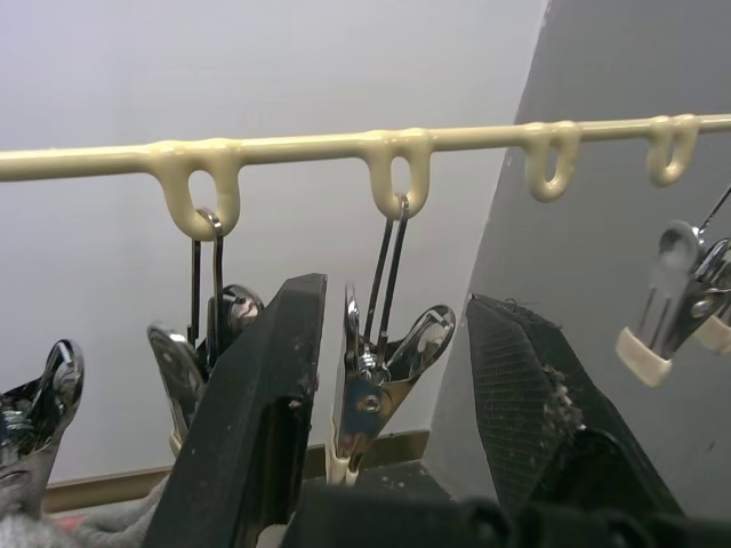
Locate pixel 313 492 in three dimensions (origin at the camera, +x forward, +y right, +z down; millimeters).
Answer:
(51, -6, 25)

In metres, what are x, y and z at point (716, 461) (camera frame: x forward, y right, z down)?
(0.473, 0.382, 0.200)

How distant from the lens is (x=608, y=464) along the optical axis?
6.3 centimetres

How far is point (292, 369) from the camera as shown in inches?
2.68

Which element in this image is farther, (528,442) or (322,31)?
(322,31)

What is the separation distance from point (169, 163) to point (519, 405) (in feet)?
0.309

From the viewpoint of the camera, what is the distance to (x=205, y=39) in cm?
50.1

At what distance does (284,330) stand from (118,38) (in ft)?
1.769

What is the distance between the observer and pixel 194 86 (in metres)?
0.523

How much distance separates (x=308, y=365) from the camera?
6.9cm

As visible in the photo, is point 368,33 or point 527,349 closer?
point 527,349

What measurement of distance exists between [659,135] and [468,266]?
2.102ft

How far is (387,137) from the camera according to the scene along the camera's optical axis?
0.355 ft

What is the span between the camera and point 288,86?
55.5 cm

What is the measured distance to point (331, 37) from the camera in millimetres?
541

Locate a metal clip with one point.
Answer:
(370,383)

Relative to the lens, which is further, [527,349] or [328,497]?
[527,349]

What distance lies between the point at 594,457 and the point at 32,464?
0.180 meters
